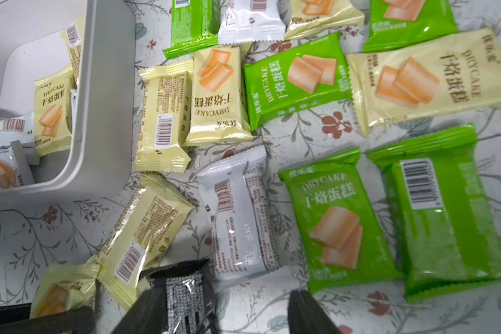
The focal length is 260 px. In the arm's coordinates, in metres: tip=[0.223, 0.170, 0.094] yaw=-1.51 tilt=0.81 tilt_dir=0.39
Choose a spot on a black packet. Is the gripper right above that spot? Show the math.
Black packet: at (185, 313)
Going straight down, the gripper lands at: (267, 277)
Error right in the picture ≈ -0.047 m
Error up in the picture ≈ -0.019 m
Picture right, in the arm's axes = (cos(yaw), sin(yaw)) = (cos(-1.51), sin(-1.51)) = (0.061, -0.998)
Picture up, in the arm's axes = (-sin(yaw), cos(yaw)) = (0.998, 0.061)
Move = error right × picture right + error up × picture up = -0.047 × (0.061, -0.998) + (-0.019) × (0.998, 0.061) = (-0.022, 0.046) m
Target = tip + move = (0.223, 0.170) + (-0.022, 0.046) = (0.201, 0.216) m
Length of the move = √((-0.022)² + 0.046²) = 0.051 m
Lined up (within 0.02 m)? 0.051 ≥ 0.02, so no
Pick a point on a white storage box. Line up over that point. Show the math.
White storage box: at (104, 47)
Going straight down, the gripper lands at: (267, 277)
Error right in the picture ≈ -0.125 m
Error up in the picture ≈ 0.163 m
Picture right, in the arm's axes = (cos(yaw), sin(yaw)) = (cos(-1.51), sin(-1.51)) = (0.061, -0.998)
Picture up, in the arm's axes = (-sin(yaw), cos(yaw)) = (0.998, 0.061)
Move = error right × picture right + error up × picture up = -0.125 × (0.061, -0.998) + 0.163 × (0.998, 0.061) = (0.155, 0.135) m
Target = tip + move = (0.223, 0.170) + (0.155, 0.135) = (0.378, 0.305) m
Length of the move = √(0.155² + 0.135²) = 0.206 m
Already lined up (within 0.02 m)? 0.206 ≥ 0.02, so no
